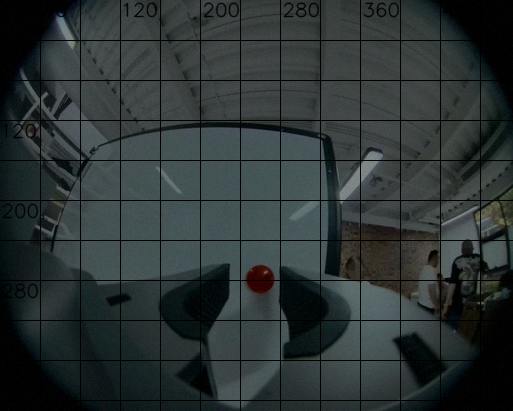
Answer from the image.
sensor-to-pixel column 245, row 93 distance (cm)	106
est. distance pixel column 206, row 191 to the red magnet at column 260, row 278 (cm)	14
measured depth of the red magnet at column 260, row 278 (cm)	12
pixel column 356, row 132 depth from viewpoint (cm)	109
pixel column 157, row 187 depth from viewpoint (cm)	19
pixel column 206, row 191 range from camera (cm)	18
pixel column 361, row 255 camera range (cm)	191
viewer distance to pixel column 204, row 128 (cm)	26
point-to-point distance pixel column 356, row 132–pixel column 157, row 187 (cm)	188
